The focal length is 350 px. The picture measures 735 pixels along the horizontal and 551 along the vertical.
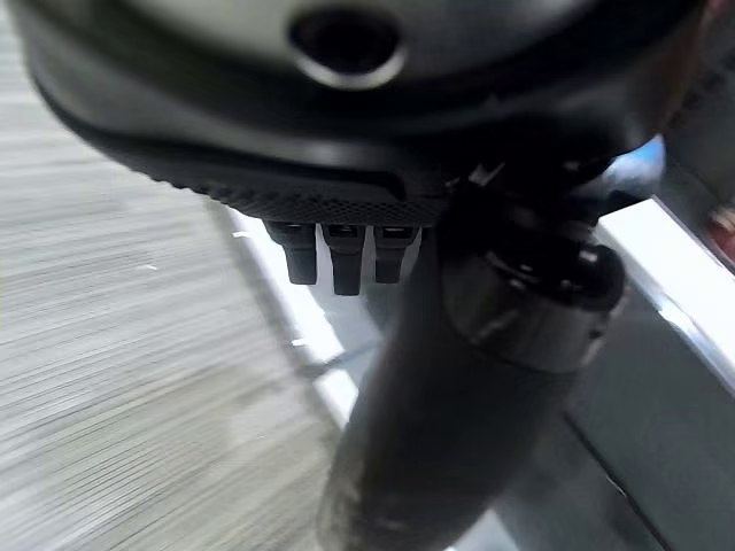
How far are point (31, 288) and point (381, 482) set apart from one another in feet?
2.324

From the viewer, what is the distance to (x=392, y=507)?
0.081m

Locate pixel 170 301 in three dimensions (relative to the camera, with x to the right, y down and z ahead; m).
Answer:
(-0.372, 0.021, 0.607)

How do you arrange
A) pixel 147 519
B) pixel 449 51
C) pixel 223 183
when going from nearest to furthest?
pixel 449 51, pixel 223 183, pixel 147 519

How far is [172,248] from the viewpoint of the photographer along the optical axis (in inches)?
25.82

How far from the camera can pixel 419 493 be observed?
76 millimetres

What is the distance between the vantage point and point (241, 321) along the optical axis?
640mm

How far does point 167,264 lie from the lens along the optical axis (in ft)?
2.087

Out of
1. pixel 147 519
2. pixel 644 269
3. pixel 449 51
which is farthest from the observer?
pixel 147 519

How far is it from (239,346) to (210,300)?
10.3 centimetres

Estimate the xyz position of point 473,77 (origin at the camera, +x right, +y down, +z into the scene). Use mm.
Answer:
(11, -27, 44)

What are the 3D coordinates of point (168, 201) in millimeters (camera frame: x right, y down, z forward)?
(-434, -177, 701)

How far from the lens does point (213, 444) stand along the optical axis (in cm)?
53.2

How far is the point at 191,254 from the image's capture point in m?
0.665

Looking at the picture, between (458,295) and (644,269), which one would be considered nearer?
(458,295)

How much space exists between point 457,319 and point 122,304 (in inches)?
26.74

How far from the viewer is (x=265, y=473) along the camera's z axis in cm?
54.2

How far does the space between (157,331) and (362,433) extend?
2.030 ft

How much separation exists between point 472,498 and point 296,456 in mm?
570

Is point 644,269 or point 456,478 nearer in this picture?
point 456,478

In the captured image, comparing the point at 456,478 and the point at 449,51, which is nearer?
the point at 449,51

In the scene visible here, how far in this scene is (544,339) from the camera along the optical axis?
0.057m

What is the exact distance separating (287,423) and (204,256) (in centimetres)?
35.4
